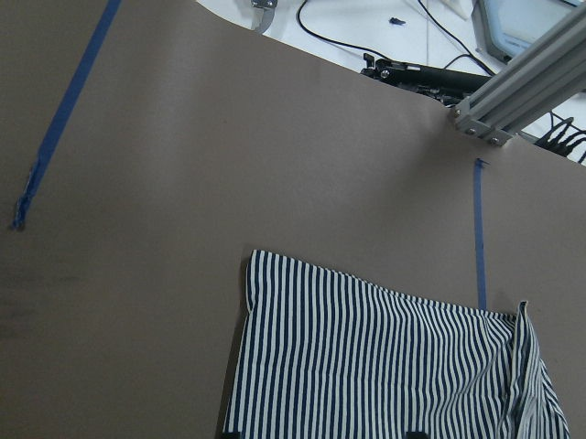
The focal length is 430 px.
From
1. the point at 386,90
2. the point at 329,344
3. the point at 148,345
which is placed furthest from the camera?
the point at 386,90

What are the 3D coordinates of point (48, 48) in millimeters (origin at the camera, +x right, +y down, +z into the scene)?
(-198, -141, 342)

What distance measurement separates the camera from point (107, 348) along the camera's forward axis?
28.2 centimetres

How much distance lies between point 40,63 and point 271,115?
192 millimetres

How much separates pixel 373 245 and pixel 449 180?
0.424 ft

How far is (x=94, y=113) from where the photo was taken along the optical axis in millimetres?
337

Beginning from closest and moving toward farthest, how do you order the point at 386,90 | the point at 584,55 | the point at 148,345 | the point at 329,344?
the point at 148,345 → the point at 329,344 → the point at 584,55 → the point at 386,90

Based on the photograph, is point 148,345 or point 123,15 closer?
point 148,345

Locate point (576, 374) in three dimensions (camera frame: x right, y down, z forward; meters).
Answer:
(0.281, 0.152, 0.421)

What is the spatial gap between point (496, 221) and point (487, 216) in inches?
0.50

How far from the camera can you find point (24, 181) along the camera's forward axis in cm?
30.0

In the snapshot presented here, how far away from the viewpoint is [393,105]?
46.0cm

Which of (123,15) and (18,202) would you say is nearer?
(18,202)

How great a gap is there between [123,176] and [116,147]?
0.026 meters

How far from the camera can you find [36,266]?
28.4 centimetres

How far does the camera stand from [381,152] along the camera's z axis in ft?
1.413

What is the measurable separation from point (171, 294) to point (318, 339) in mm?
117

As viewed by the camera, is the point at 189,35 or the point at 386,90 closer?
the point at 189,35

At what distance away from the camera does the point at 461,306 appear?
40.1cm

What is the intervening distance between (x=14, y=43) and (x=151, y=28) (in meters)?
0.110

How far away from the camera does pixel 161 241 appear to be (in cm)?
32.0

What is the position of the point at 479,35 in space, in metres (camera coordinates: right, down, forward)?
(0.331, -0.333, 0.757)

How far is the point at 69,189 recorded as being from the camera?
30.9cm
